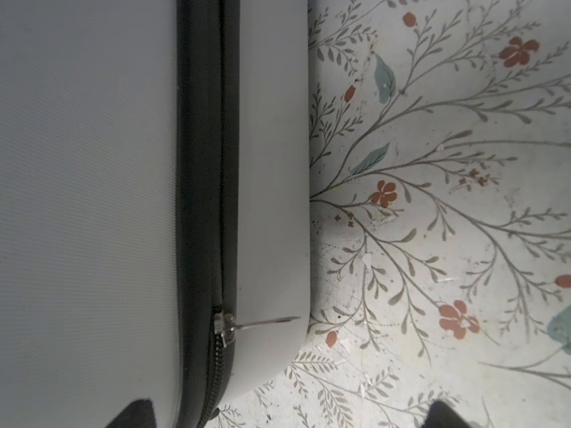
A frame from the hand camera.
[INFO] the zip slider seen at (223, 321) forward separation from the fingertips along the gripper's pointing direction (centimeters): 6
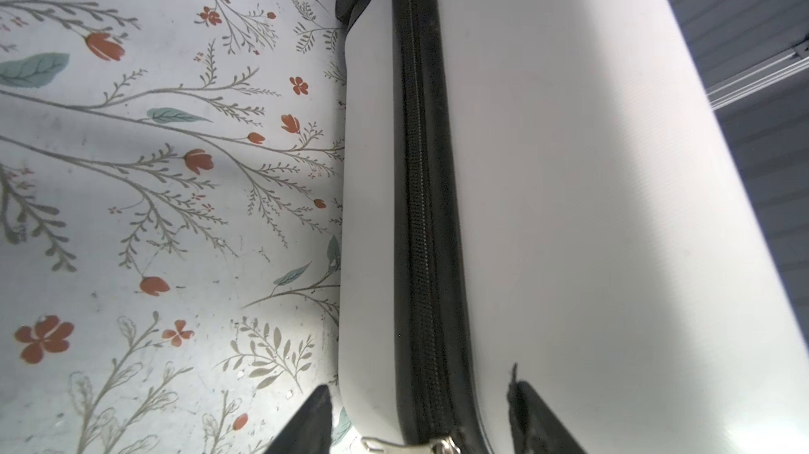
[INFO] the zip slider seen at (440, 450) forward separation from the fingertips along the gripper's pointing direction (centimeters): 1
